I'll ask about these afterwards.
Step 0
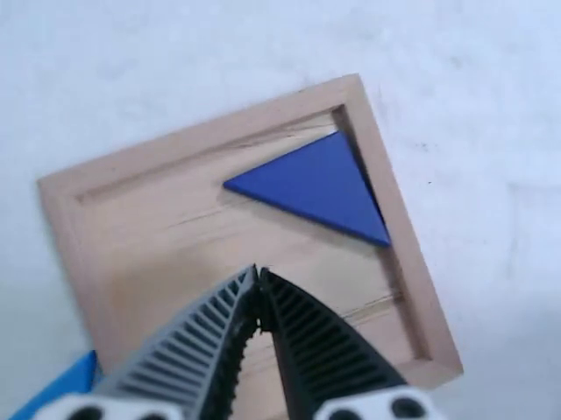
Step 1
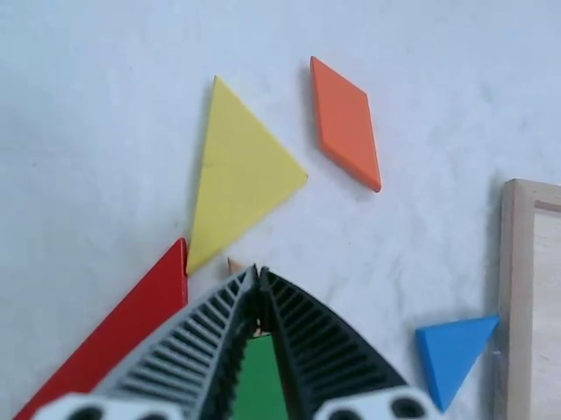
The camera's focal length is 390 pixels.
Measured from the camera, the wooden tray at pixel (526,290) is 16.5 centimeters away.
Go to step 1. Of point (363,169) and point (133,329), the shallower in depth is point (133,329).
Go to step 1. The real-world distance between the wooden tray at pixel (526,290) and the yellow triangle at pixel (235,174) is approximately 13.0 centimeters.
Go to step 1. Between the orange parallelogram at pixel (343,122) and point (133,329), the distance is 12.2 centimeters.
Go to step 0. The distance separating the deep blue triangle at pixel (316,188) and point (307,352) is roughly 6.8 centimeters.
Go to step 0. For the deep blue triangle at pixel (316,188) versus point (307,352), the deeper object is the deep blue triangle at pixel (316,188).
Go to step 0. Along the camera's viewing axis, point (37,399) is 13.1 centimeters out.
